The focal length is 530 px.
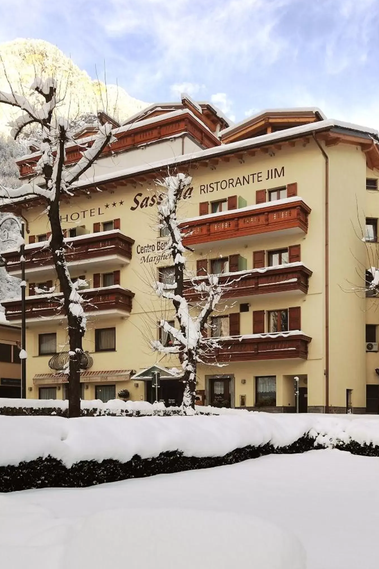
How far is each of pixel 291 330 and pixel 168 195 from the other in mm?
11402

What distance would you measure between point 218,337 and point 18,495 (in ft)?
73.1

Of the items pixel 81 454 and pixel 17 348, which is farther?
pixel 17 348

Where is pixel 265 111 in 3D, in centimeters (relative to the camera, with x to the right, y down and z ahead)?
(442, -991, 3152)

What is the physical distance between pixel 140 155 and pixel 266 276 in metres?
13.1

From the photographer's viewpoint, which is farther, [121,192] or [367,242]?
[121,192]

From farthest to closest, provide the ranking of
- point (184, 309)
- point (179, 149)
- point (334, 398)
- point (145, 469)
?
1. point (179, 149)
2. point (334, 398)
3. point (184, 309)
4. point (145, 469)

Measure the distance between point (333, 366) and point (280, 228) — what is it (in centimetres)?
761

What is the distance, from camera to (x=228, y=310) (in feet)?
97.0

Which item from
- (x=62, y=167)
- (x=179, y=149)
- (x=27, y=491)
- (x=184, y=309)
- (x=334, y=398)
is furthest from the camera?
(x=179, y=149)

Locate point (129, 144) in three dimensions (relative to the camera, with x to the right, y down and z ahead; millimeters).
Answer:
(-3922, -9154, 35854)

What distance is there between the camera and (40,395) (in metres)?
33.8

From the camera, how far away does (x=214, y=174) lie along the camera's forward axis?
31871 mm

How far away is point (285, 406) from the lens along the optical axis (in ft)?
86.9

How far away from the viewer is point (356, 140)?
29.0 metres

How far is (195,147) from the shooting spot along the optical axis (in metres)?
34.7

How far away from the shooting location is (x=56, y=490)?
7.13 metres

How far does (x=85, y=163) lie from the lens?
14066 mm

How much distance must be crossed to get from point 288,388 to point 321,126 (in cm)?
1353

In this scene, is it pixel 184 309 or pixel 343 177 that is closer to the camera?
pixel 184 309

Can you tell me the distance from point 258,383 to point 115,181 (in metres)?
15.6

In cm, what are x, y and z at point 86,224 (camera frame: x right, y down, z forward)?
(-691, -398, 3603)

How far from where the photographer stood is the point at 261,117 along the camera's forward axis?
31884 mm
